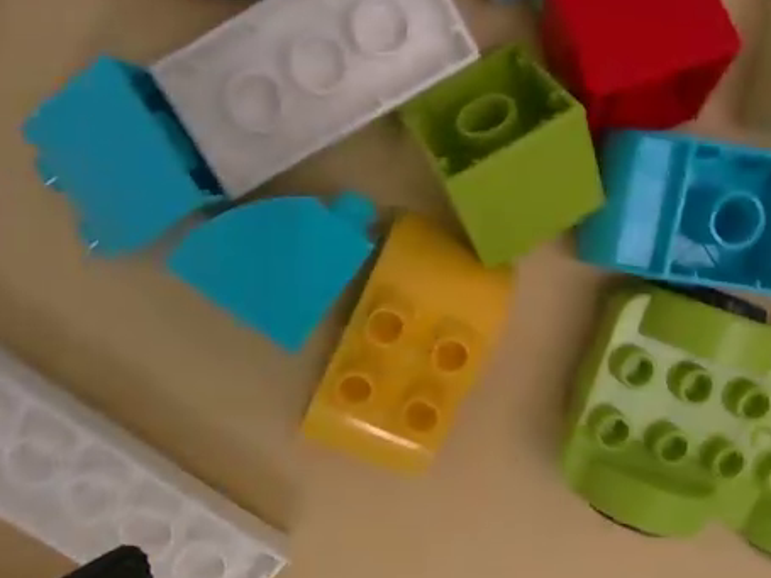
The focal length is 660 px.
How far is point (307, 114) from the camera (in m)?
0.146
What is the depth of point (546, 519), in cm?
19.2
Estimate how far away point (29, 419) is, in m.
0.157
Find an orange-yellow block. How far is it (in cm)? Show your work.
Location: (426, 324)
Edge pixels: (363, 458), (461, 246)
Apparent size = sqrt((461 - 363)**2 + (458 - 246)**2) = 234 px
True size ~ 5.6 cm
Distance = focal length * true size / apparent size = 660 * 5.6 / 234 = 15.8 cm
